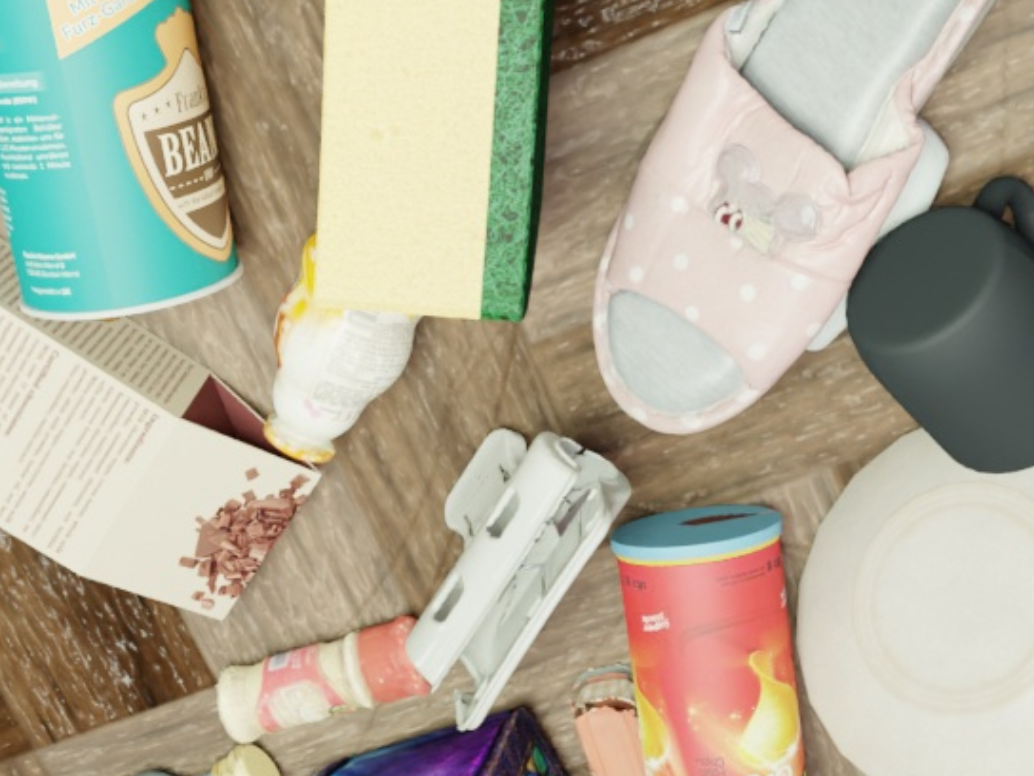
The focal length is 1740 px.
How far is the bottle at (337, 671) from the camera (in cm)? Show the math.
Edge pixels: (217, 708), (408, 656)
Physical size: about 10.0 cm
Apparent size = sqrt((408 - 217)^2 + (708 - 656)^2) = 198 px
Distance = focal length * physical size / apparent size = 1740 * 10.0 / 198 = 87.9 cm
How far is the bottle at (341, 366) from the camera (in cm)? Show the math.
Edge pixels: (406, 315), (292, 458)
Physical size: about 8.4 cm
Apparent size = sqrt((406 - 292)^2 + (458 - 315)^2) = 183 px
Distance = focal length * physical size / apparent size = 1740 * 8.4 / 183 = 79.9 cm
